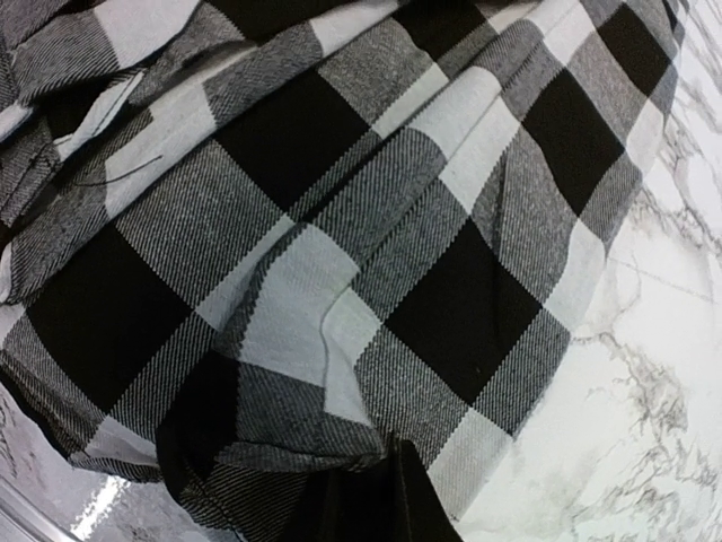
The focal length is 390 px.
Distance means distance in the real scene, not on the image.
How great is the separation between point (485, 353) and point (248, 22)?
0.12 metres

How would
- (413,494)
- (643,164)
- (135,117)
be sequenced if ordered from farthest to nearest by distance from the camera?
(643,164), (135,117), (413,494)

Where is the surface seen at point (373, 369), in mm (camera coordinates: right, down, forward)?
(6, 29, 107)

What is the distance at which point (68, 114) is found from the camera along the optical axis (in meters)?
0.08

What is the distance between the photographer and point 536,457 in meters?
0.14

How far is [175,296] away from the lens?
0.10 m

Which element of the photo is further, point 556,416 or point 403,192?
point 556,416

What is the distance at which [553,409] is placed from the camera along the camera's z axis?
0.14 metres

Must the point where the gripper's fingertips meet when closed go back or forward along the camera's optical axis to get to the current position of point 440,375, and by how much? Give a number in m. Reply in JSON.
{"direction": "forward", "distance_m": 0.020}

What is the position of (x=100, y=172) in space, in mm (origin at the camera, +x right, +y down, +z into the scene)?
(-69, -26, 90)

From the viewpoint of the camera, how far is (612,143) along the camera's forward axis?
132mm

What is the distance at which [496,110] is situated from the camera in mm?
118

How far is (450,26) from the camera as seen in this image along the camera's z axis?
126 millimetres

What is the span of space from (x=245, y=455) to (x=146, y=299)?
0.161 feet

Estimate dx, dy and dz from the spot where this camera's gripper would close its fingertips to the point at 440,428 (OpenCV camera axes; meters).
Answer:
(0.027, -0.002, 0.019)

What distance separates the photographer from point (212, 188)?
0.10m

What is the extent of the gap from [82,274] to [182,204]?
35 millimetres

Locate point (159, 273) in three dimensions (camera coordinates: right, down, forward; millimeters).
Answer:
(-53, 2, 98)

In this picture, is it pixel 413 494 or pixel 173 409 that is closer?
pixel 413 494

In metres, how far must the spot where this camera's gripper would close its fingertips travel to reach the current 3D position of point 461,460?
0.04

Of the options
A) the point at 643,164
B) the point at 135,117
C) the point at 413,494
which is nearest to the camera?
the point at 413,494

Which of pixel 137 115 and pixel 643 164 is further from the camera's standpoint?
pixel 643 164

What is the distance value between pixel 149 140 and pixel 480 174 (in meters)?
0.10

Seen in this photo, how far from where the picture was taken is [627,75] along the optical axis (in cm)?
13.3

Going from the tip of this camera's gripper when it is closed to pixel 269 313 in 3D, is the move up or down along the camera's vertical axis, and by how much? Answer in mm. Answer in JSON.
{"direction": "up", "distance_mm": 40}

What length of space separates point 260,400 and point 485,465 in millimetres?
83

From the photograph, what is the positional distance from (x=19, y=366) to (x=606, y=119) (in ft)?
0.76
